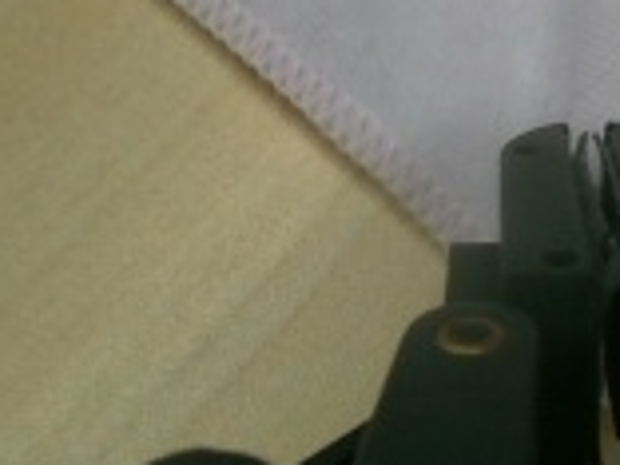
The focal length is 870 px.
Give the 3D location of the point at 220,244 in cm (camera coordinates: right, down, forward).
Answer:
(-1.1, 0.1, 12.0)

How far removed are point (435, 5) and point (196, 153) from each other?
0.130 feet

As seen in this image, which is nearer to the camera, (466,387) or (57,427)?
(466,387)

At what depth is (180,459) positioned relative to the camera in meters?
0.065

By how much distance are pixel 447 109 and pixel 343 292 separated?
28 millimetres

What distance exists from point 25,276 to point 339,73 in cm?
4.6

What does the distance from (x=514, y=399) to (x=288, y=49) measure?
2.51 inches

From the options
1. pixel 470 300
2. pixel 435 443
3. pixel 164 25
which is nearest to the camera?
pixel 435 443

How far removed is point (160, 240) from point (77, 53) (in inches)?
1.16

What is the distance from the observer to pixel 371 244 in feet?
0.329

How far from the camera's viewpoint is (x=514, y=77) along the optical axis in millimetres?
120

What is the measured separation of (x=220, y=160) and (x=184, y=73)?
0.059 feet

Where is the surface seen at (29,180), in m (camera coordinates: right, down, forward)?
(-0.035, -0.007, 0.122)

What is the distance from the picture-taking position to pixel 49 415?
0.114m

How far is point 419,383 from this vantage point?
0.067m

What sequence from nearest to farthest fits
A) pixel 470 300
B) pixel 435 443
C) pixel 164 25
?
1. pixel 435 443
2. pixel 470 300
3. pixel 164 25

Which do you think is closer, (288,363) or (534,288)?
(534,288)

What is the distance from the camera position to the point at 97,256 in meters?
0.119

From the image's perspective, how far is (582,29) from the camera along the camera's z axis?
0.124 metres

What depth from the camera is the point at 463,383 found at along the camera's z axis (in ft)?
0.217

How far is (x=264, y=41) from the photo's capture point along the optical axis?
0.112 metres

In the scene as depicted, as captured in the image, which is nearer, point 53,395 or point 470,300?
point 470,300

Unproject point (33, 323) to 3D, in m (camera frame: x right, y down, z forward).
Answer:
(-0.033, 0.011, 0.117)
